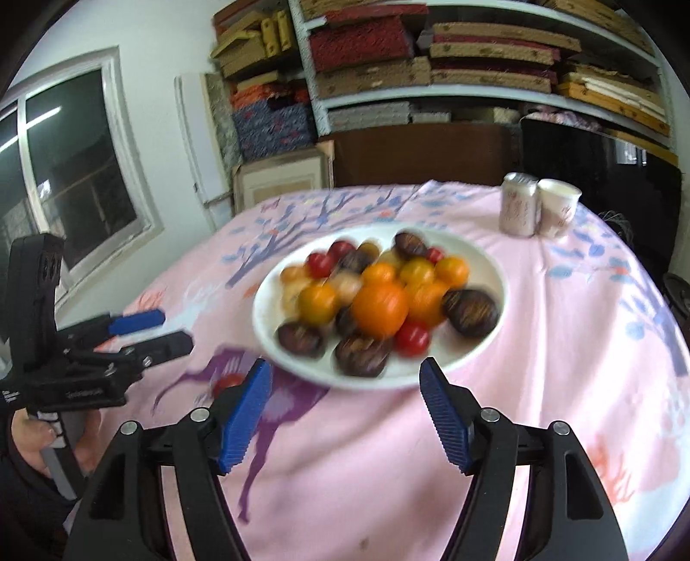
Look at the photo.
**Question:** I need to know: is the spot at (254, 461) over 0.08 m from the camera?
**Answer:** Yes

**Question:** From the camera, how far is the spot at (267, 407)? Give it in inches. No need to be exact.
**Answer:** About 8 in

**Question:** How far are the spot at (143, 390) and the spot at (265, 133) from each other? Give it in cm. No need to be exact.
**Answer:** About 154 cm

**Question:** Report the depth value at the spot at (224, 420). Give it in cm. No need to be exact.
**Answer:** About 7 cm

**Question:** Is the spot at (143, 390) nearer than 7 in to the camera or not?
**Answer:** No

